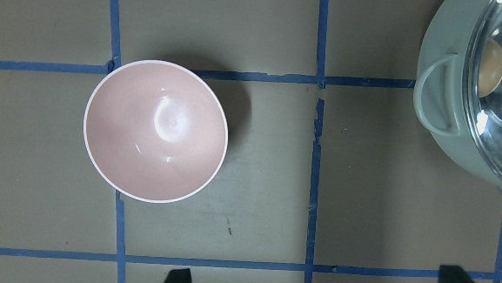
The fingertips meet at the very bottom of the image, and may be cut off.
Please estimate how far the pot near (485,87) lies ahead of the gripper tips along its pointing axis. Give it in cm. 24.6 centimeters
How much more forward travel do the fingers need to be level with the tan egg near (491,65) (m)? 0.244 meters
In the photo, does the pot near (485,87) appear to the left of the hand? nope
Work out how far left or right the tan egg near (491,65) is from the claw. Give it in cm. 19.0 centimeters to the right
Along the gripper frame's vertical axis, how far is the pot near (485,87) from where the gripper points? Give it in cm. 7.5 centimeters up
